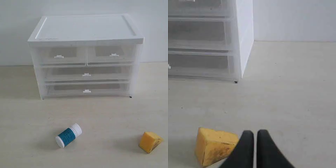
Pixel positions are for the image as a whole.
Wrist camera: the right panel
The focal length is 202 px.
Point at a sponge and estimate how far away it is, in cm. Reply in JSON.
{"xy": [214, 145], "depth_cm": 28.5}
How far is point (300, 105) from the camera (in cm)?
40.2
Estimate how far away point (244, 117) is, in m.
0.380
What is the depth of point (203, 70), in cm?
47.7
